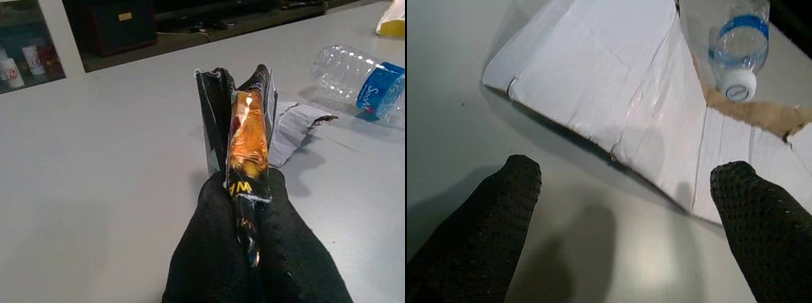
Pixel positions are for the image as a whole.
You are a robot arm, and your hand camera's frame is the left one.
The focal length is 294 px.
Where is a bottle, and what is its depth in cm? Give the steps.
Location: (386, 94)
Opposite edges: (371, 116), (391, 64)
Apparent size = sqrt((391 - 371)**2 + (116 - 64)**2) = 56 px
Actual size ~ 5.4 cm
Distance from the camera = focal length * actual size / apparent size = 294 * 5.4 / 56 = 28.4 cm
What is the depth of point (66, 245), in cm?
19.9
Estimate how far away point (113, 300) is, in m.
0.165
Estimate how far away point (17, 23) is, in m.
0.831
